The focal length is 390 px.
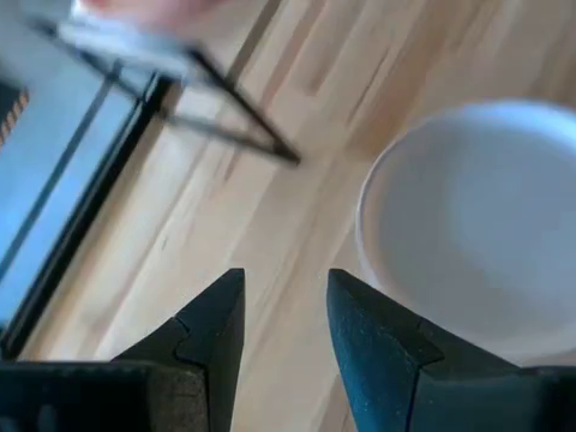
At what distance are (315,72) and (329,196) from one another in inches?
5.37

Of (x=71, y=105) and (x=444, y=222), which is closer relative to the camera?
(x=444, y=222)

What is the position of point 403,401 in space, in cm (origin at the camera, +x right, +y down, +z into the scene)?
(1.9, 3.1, 6.6)

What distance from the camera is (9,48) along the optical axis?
7.398 feet

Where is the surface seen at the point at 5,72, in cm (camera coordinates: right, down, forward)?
(-170.5, -86.8, 219.5)

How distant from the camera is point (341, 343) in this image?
0.093 meters

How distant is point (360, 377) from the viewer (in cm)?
8.3

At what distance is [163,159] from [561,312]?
15.11 inches

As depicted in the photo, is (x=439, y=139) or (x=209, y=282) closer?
(x=439, y=139)

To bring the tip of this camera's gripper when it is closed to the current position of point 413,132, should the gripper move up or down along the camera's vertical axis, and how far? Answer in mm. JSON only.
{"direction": "up", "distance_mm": 88}

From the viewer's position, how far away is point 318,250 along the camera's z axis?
1.125 feet

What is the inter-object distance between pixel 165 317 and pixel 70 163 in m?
1.704

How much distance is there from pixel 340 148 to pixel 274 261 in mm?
121

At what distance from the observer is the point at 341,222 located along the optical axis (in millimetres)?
344

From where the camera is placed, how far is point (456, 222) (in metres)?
0.312

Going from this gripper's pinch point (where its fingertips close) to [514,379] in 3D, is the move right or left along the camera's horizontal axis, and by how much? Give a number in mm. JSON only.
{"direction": "right", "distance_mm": 24}

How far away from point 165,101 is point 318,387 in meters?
0.356

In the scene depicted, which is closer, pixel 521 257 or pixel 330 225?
pixel 521 257

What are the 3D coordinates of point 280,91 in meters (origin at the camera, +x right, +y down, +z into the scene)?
(-0.009, -0.130, 0.407)

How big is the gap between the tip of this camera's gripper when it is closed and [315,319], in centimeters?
22.7

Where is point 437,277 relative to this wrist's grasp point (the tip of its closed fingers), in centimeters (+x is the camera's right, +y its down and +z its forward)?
(11.2, 2.7, 19.4)

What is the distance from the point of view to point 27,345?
0.420m

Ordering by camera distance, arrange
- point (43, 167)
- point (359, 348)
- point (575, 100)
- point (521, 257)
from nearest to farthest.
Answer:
1. point (359, 348)
2. point (521, 257)
3. point (575, 100)
4. point (43, 167)

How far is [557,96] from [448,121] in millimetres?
82

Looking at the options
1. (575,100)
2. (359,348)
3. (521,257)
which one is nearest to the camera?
(359,348)

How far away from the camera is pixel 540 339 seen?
0.878 feet

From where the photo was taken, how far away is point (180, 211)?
0.404 meters
